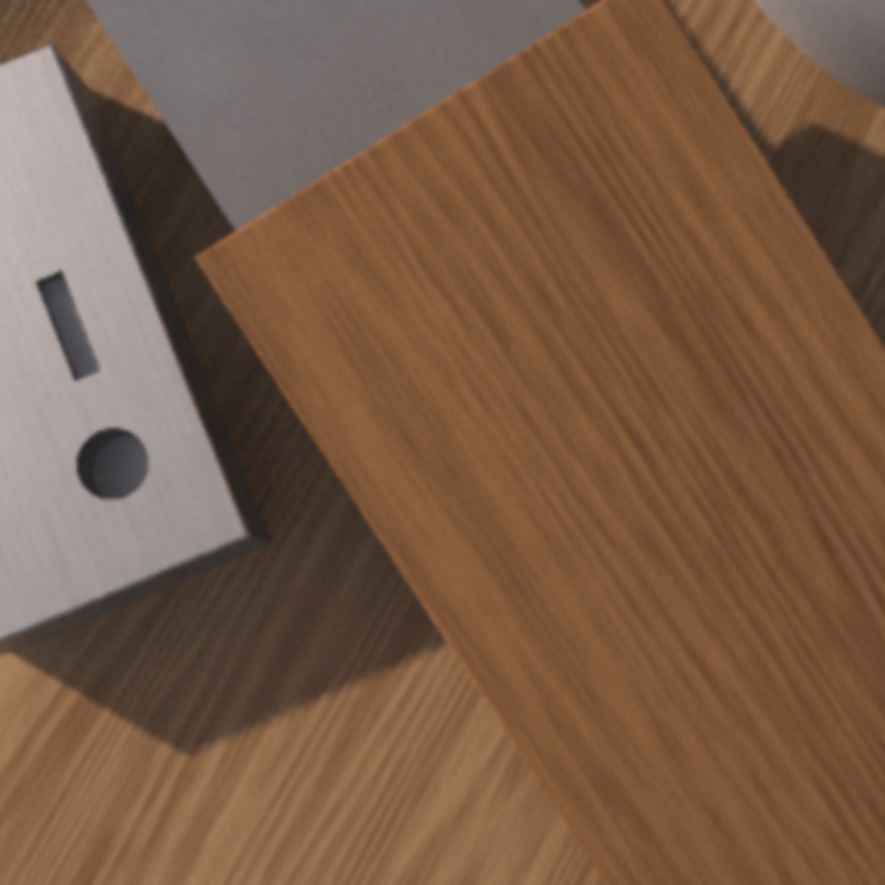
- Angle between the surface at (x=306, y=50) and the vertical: 90 degrees
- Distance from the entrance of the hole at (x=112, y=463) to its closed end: 11 millimetres
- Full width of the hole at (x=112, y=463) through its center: 12 millimetres
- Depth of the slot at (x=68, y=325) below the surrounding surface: 4 millimetres
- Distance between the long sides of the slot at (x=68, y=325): 5 millimetres
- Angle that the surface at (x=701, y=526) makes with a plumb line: 81 degrees
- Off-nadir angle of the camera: 7 degrees
